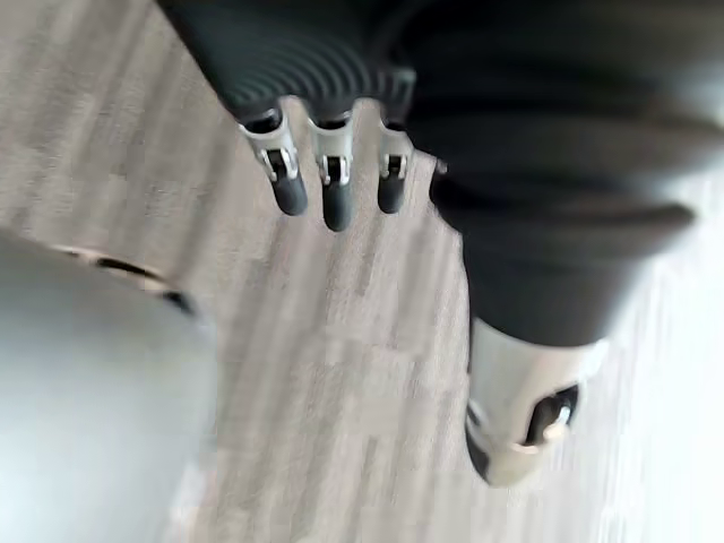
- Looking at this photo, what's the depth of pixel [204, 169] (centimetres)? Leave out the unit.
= 56.0
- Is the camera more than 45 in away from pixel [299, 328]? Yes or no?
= no
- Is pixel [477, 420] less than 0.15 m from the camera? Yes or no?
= yes
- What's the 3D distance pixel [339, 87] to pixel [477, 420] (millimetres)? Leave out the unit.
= 88
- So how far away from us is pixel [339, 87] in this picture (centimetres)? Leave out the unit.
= 7.7
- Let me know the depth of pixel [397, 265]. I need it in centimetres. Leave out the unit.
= 75.9
